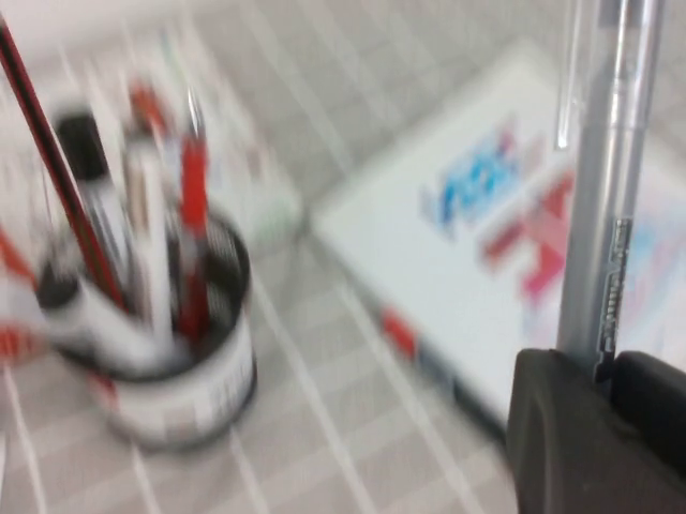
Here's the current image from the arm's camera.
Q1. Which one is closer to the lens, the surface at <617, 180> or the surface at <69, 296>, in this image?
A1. the surface at <617, 180>

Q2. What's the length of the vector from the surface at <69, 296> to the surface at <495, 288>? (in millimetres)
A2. 253 mm

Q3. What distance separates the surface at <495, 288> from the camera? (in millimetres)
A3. 399 mm

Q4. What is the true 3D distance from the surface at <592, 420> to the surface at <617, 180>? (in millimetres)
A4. 41 mm

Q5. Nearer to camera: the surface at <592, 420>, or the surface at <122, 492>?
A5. the surface at <592, 420>

